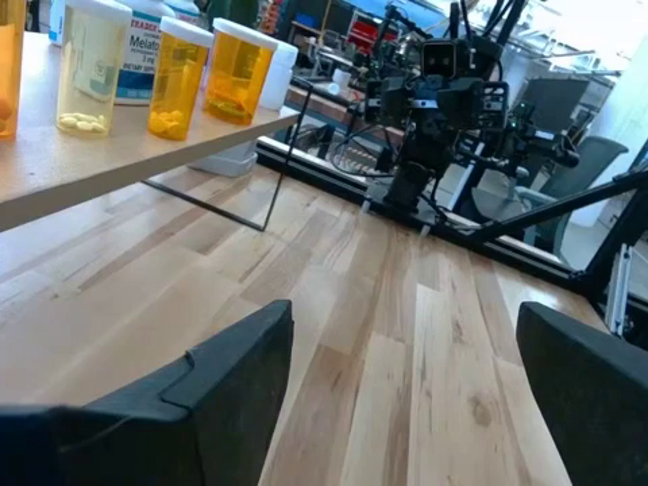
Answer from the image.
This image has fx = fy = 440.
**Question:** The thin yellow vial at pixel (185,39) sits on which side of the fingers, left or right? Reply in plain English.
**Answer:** From the hand's current position, the thin yellow vial at pixel (185,39) is to the left.

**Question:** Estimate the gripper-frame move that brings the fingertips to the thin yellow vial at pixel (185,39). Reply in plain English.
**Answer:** In the tool frame, the offset from the fingertips to the thin yellow vial at pixel (185,39) is 0.109m to the left, 0.080m up and 0.152m forward.

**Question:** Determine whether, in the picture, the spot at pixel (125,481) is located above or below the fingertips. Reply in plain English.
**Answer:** In the picture, the spot at pixel (125,481) is below the fingertips.

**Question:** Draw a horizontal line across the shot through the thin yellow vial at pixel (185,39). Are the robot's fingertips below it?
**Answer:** Yep.

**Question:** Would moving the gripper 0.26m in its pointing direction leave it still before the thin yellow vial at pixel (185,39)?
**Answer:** Nope.

